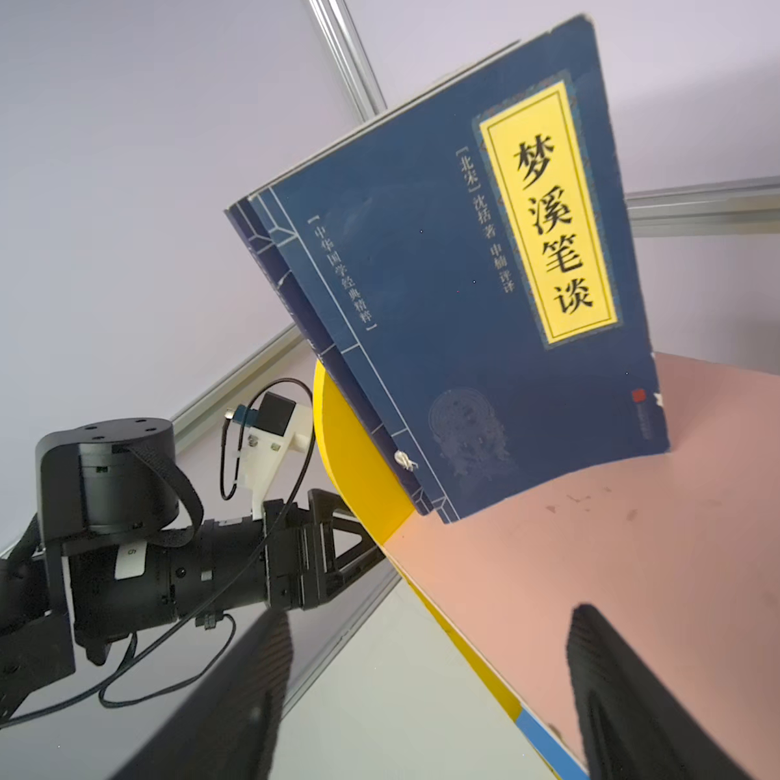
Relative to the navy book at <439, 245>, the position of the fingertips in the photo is lower.
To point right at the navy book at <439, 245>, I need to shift 5 mm to the right and 55 mm up.
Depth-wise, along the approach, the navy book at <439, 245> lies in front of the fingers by 120 mm.
